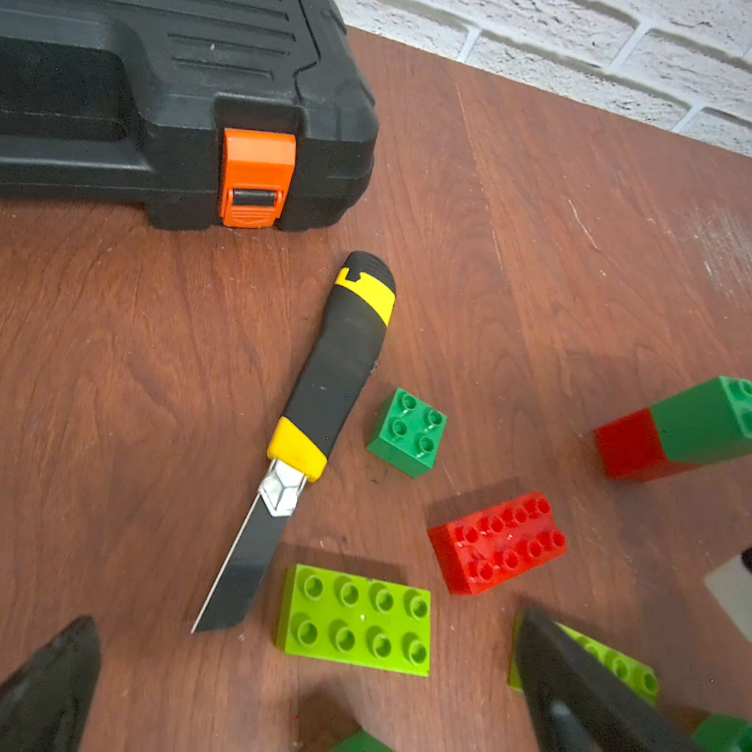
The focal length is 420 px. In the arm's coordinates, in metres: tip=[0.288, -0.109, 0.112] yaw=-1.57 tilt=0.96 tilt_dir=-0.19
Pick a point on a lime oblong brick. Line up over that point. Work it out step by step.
Lime oblong brick: pixel (354, 620)
Spot straight below the gripper: (250, 619)
Gap right in the image ≈ 0.041 m
Gap up in the image ≈ 0.000 m
Image right, in the arm's axes = (cos(yaw), sin(yaw)) = (cos(-1.57), sin(-1.57)) = (0.001, -1.000)
Image up, in the arm's axes = (-sin(yaw), cos(yaw)) = (1.000, 0.001)
Move = gap right × image right + gap up × image up = 0.041 × (0.001, -1.000) + 0.000 × (1.000, 0.001) = (0.000, -0.041) m
Target = tip + move = (0.288, -0.109) + (0.000, -0.041) = (0.288, -0.150) m
Length of the move = √(0.000² + (-0.041)²) = 0.041 m
Lined up before the move (within 0.02 m)? 0.041 ≥ 0.02, so no
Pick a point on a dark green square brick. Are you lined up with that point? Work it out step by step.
Dark green square brick: pixel (408, 431)
Spot straight below the gripper: (250, 619)
Gap right in the image ≈ 0.072 m
Gap up in the image ≈ 0.080 m
Image right, in the arm's axes = (cos(yaw), sin(yaw)) = (cos(-1.57), sin(-1.57)) = (0.001, -1.000)
Image up, in the arm's axes = (-sin(yaw), cos(yaw)) = (1.000, 0.001)
Move = gap right × image right + gap up × image up = 0.072 × (0.001, -1.000) + 0.080 × (1.000, 0.001) = (0.080, -0.072) m
Target = tip + move = (0.288, -0.109) + (0.080, -0.072) = (0.368, -0.181) m
Length of the move = √(0.080² + (-0.072)²) = 0.108 m
Lined up (within 0.02 m)? 0.108 ≥ 0.02, so no
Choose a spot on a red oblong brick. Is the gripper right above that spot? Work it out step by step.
Red oblong brick: pixel (495, 542)
Spot straight below the gripper: (250, 619)
Gap right in the image ≈ 0.118 m
Gap up in the image ≈ 0.032 m
Image right, in the arm's axes = (cos(yaw), sin(yaw)) = (cos(-1.57), sin(-1.57)) = (0.001, -1.000)
Image up, in the arm's axes = (-sin(yaw), cos(yaw)) = (1.000, 0.001)
Move = gap right × image right + gap up × image up = 0.118 × (0.001, -1.000) + 0.032 × (1.000, 0.001) = (0.032, -0.118) m
Target = tip + move = (0.288, -0.109) + (0.032, -0.118) = (0.320, -0.227) m
Length of the move = √(0.032² + (-0.118)²) = 0.122 m
Lined up (within 0.02 m)? 0.122 ≥ 0.02, so no
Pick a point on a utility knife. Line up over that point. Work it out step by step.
Utility knife: pixel (326, 389)
Spot straight below the gripper: (250, 619)
Gap right in the image ≈ 0.031 m
Gap up in the image ≈ 0.100 m
Image right, in the arm's axes = (cos(yaw), sin(yaw)) = (cos(-1.57), sin(-1.57)) = (0.001, -1.000)
Image up, in the arm's axes = (-sin(yaw), cos(yaw)) = (1.000, 0.001)
Move = gap right × image right + gap up × image up = 0.031 × (0.001, -1.000) + 0.100 × (1.000, 0.001) = (0.100, -0.031) m
Target = tip + move = (0.288, -0.109) + (0.100, -0.031) = (0.388, -0.140) m
Length of the move = √(0.100² + (-0.031)²) = 0.105 m
Lined up before the move (within 0.02 m)? 0.105 ≥ 0.02, so no
